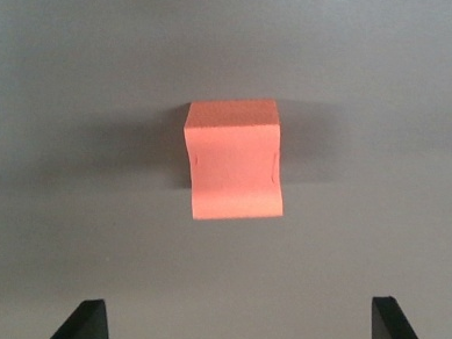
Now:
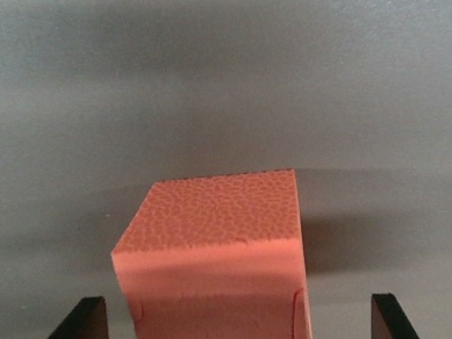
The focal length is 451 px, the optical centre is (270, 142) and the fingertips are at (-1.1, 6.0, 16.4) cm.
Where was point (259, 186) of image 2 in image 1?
[255, 105]
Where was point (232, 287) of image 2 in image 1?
[243, 147]
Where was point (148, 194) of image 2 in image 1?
[190, 107]
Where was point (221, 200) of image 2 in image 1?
[235, 110]
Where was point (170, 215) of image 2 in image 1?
[208, 115]
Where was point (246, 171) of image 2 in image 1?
[246, 98]
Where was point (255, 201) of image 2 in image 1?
[254, 111]
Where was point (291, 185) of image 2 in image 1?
[273, 106]
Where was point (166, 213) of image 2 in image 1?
[206, 114]
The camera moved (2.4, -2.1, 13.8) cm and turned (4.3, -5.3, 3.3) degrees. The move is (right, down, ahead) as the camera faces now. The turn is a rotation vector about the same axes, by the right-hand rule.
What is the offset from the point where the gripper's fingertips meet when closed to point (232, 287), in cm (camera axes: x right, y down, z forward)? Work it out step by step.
In image 1: (243, 147)
Lens distortion: small
Without the rotation = (243, 147) rotated by (-4.3, 5.3, -3.3) degrees = (286, 181)
Shift in y = 181 - 287 = -106 px
Pixels from centre = 181 - 142 = 39 px
Depth = (focal length × move down - pixels from centre × move ahead) / shift = (451 × (-2.1) - 39 × 13.8) / (-106) = (-947.1 - 538.2) / (-106) = -1485.3 / (-106) = 14.0 cm
Right of the camera = (x - centre x) × depth / focal length = (232 - 270) × 14.0 / 451 = -1.2 cm
Down from the camera = (y - centre y) × depth / focal length = (287 - 142) × 14.0 / 451 = 4.5 cm
Offset = (right, down, depth) - fingertips = (-1.2, 4.5, 14.0) - (-1.1, 6.0, 16.4) = (-0.1, -1.5, -2.4) cm
Would the fingertips close on that exact spot? maybe
